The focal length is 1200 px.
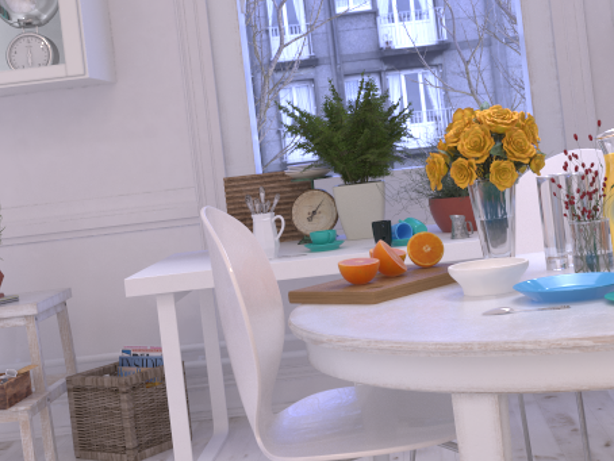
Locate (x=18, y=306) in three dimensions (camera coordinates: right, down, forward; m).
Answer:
(-0.91, 0.23, 3.84)

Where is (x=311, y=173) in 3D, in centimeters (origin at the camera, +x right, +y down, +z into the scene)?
(2, -18, 385)

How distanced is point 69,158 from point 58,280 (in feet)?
1.46

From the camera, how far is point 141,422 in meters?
3.90

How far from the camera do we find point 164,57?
4331 millimetres

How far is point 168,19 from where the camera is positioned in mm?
4319

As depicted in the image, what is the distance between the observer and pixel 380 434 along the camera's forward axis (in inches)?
80.5

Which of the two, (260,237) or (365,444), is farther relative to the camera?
(260,237)

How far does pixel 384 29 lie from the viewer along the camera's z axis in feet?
24.8

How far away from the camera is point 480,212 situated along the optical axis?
238 cm

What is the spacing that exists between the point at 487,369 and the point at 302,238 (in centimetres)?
234

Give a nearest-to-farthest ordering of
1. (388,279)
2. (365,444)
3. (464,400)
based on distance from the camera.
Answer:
(464,400), (365,444), (388,279)

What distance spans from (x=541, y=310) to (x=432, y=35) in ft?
19.1

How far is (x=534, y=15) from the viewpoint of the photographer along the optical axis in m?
4.25

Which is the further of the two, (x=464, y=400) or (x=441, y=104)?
(x=441, y=104)

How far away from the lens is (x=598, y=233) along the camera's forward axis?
2142 millimetres

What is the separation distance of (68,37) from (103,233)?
0.78 m

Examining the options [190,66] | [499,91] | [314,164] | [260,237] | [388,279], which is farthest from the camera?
[499,91]

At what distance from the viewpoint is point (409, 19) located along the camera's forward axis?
7.54m

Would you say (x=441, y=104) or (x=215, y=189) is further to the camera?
(x=441, y=104)

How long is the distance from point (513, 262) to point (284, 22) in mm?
5608

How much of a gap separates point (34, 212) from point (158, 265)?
3.01 feet

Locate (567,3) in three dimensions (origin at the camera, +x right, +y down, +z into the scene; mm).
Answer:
(928, -809, 4194)
